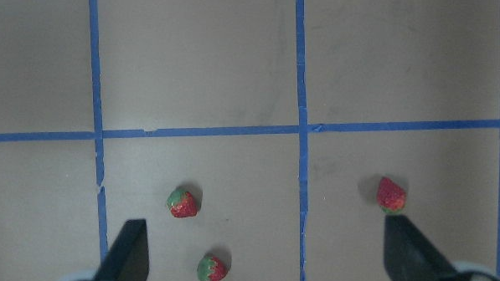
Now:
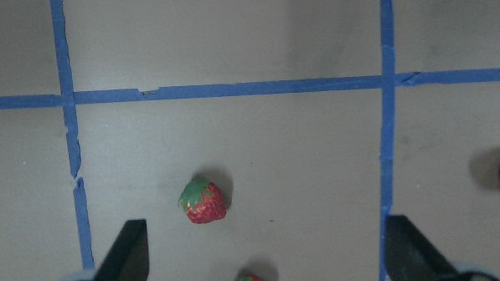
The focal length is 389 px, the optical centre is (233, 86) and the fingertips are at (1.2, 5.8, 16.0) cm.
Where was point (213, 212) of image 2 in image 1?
[188, 210]
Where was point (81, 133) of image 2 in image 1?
[105, 157]
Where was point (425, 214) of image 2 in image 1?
[330, 218]
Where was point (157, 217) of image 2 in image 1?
[152, 214]
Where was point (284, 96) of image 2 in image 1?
[236, 137]
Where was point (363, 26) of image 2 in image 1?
[286, 94]
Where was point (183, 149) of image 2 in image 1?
[171, 169]
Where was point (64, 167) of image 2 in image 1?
[92, 179]
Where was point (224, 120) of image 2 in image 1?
[198, 151]
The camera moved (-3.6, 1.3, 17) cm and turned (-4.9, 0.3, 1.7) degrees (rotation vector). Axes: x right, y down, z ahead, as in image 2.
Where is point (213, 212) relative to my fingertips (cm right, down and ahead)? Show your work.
Match in image 1: (188, 210)
Lens distortion: small
Corrected for the turn = (188, 210) rotated by (4.9, -0.3, -1.7) degrees = (190, 176)
Parallax in y = 176 - 212 = -36 px
Pixels from centre = 176 - 86 = 90 px
Depth = (focal length * move down - pixels from centre * move ahead) / parallax = (389 * 1.3 - 90 * 17) / (-36) = (505.7 - 1530) / (-36) = -1024.3 / (-36) = 28.5 cm
Right of the camera = (x - centre x) * depth / focal length = (213 - 233) * 28.5 / 389 = -1.5 cm
Down from the camera = (y - centre y) * depth / focal length = (212 - 86) * 28.5 / 389 = 9.2 cm
From the fingertips = (right, down, depth) - fingertips = (-1.5, 9.2, 28.5) - (1.2, 5.8, 16.0) = (-2.7, 3.4, 12.5) cm
If I closed now, would that point be between the fingertips? no
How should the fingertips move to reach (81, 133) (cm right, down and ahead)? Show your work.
Match in image 1: (105, 157)
Lens distortion: small
Corrected for the turn = (105, 157) rotated by (4.9, -0.3, -1.7) degrees = (106, 127)
Parallax in x = 106 - 81 = 25 px
Pixels from centre = 106 - 233 = -127 px
Depth = (focal length * move right - pixels from centre * move ahead) / parallax = (389 * (-3.6) - (-127) * 17) / 25 = (-1400.4 - (-2159)) / 25 = 758.6 / 25 = 30.3 cm
Right of the camera = (x - centre x) * depth / focal length = (81 - 233) * 30.3 / 389 = -11.8 cm
Down from the camera = (y - centre y) * depth / focal length = (133 - 86) * 30.3 / 389 = 3.7 cm
From the fingertips = (right, down, depth) - fingertips = (-11.8, 3.7, 30.3) - (1.2, 5.8, 16.0) = (-13.0, -2.1, 14.3) cm
If I closed now, would that point be between the fingertips? no
